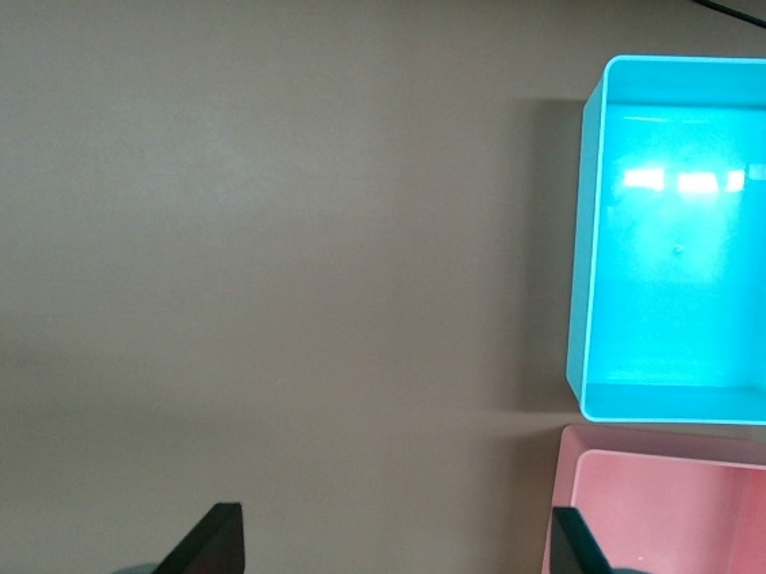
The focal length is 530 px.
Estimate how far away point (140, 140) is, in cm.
54.1
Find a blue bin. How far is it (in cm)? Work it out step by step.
Location: (585, 271)
Edges: (712, 424), (723, 58)
Size in pixels = √((723 - 712)² + (424 - 58)²) = 366 px
Actual size ≈ 31.4 cm
Distance from the camera = focal length · actual size / size in pixels = 530 · 31.4 / 366 = 45.5 cm
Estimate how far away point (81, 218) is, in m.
0.554
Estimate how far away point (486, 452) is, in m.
0.591
